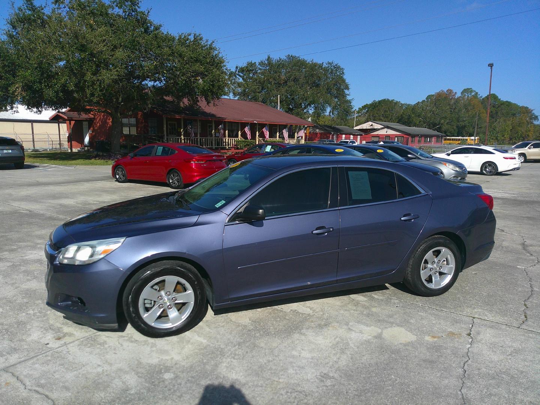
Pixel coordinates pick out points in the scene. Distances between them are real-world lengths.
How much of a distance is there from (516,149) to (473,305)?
33966mm

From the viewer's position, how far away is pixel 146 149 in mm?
14141

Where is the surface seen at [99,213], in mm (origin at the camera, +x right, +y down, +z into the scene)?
(-1841, 120, 4227)

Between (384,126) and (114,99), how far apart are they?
59.9m

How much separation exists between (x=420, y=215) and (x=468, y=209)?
76 cm

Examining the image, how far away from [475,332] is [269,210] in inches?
90.6

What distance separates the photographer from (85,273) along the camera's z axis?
10.8 feet

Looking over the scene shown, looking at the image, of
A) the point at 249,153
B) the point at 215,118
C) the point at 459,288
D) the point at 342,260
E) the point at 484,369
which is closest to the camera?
the point at 484,369

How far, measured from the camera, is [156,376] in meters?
3.04

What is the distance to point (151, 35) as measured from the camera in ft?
76.9

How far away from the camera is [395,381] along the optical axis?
9.87 ft

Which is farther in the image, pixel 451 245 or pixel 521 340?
pixel 451 245

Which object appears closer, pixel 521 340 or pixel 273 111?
pixel 521 340

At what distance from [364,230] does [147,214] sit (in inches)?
87.0

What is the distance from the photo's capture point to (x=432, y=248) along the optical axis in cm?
439

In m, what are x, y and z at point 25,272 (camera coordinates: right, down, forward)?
(-3.19, 0.91, 5.11)

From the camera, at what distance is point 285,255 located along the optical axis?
147 inches

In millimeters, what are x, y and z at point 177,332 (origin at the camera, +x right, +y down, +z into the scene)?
(-842, 1185, 3578)

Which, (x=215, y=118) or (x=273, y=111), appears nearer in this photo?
(x=215, y=118)

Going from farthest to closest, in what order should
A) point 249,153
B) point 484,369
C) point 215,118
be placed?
point 215,118, point 249,153, point 484,369

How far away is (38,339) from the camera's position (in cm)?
354

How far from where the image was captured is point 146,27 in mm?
25406

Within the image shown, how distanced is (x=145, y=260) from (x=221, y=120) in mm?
32605
